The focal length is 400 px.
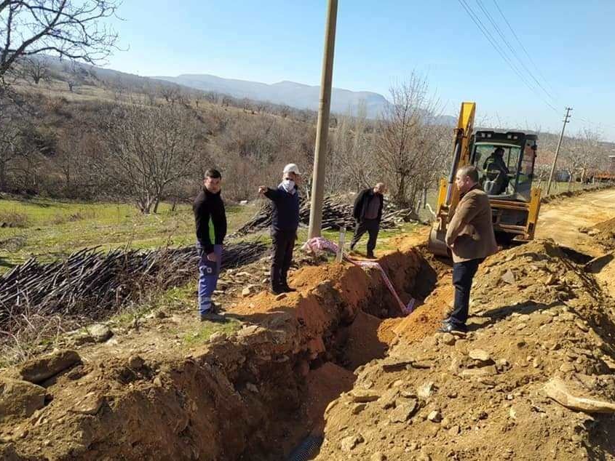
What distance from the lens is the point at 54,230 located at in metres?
17.7

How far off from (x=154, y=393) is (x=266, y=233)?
25.6 ft

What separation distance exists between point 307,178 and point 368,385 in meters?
19.5

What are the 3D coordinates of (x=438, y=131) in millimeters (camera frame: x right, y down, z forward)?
(6589, -4964, 20302)

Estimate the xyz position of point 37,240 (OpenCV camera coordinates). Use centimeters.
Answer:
(-949, 34, 1418)

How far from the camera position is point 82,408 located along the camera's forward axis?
2862 millimetres

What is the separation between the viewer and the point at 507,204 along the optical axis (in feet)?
31.5

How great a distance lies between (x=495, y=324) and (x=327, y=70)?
4.94 meters

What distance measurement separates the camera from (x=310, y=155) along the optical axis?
40687 millimetres

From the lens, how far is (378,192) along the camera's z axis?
8.14 metres

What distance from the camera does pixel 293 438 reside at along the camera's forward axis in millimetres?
4160

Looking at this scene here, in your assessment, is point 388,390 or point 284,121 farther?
point 284,121

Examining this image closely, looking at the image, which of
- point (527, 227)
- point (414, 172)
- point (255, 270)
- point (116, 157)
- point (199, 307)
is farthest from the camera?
point (116, 157)

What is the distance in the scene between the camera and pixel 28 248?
12.4 metres

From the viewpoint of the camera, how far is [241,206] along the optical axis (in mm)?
33120

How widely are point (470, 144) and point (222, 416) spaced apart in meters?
8.61

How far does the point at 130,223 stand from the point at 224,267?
1298cm

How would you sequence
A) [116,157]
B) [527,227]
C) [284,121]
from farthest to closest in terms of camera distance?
[284,121]
[116,157]
[527,227]

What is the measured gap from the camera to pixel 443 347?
4330 millimetres

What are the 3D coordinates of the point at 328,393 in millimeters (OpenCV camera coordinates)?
(252, 1946, 4829)

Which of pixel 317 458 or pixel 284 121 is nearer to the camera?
pixel 317 458

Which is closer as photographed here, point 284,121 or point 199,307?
point 199,307

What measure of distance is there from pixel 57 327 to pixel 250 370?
2351mm
